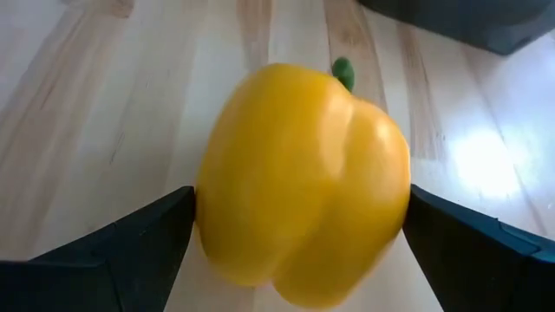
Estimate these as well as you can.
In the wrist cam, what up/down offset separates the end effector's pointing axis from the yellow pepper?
0.023 m up
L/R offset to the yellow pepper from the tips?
0.003 m left
